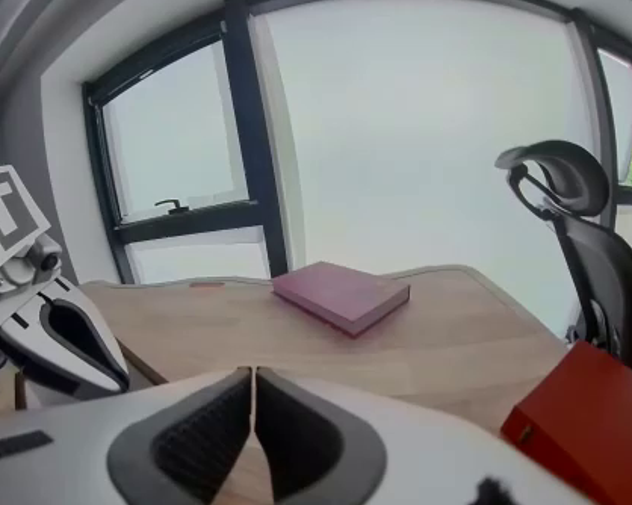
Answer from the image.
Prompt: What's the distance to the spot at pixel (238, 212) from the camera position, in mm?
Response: 875 millimeters.

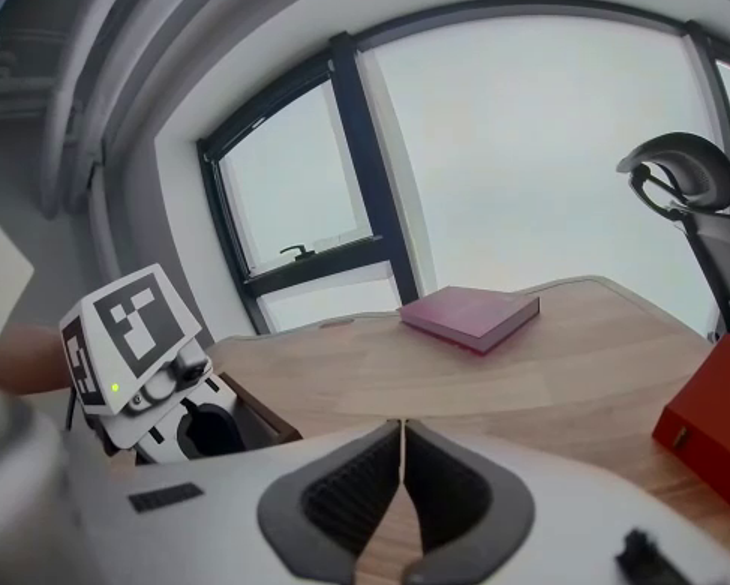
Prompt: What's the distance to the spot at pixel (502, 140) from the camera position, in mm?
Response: 651 millimeters.

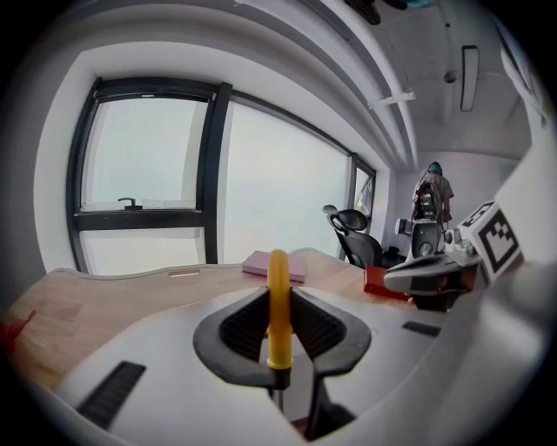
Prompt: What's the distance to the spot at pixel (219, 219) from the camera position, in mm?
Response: 855 millimeters.

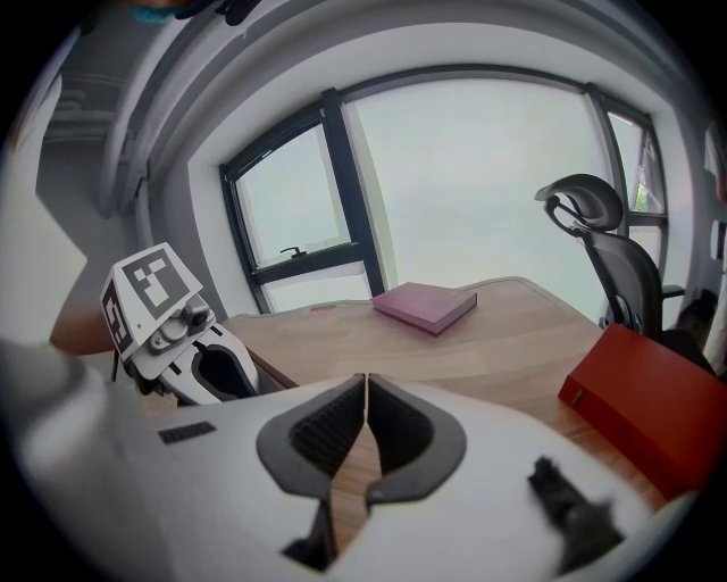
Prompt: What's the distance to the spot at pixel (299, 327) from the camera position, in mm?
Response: 510 millimeters.

